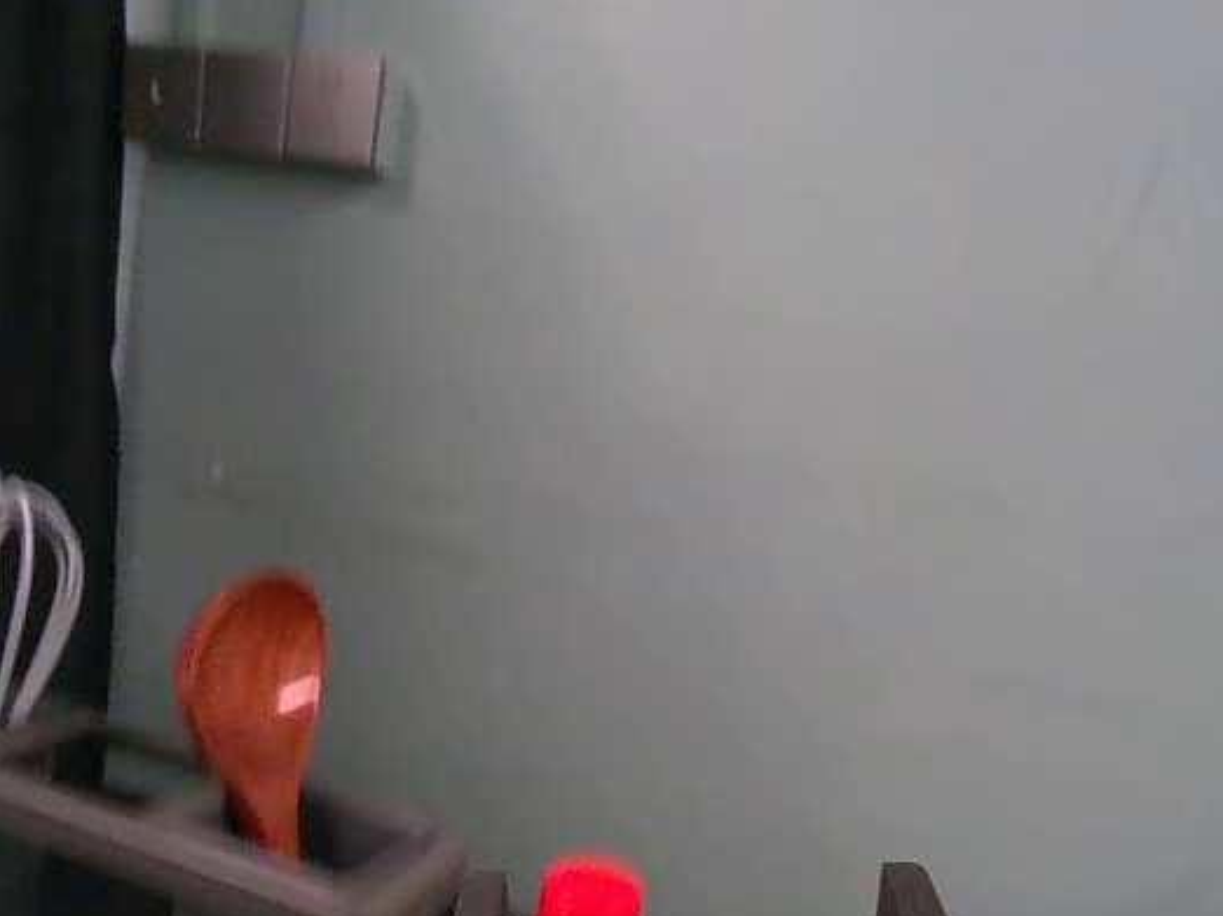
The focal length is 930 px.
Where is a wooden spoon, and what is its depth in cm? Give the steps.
Position in the image: (249, 673)
Opposite edges: (232, 806), (264, 571)
Apparent size = √((264 − 232)² + (806 − 571)²) = 237 px
Actual size ≈ 7.4 cm
Depth = focal length × actual size / apparent size = 930 × 7.4 / 237 = 29.0 cm
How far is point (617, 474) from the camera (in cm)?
82.3
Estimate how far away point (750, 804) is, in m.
0.828
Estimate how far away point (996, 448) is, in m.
0.741
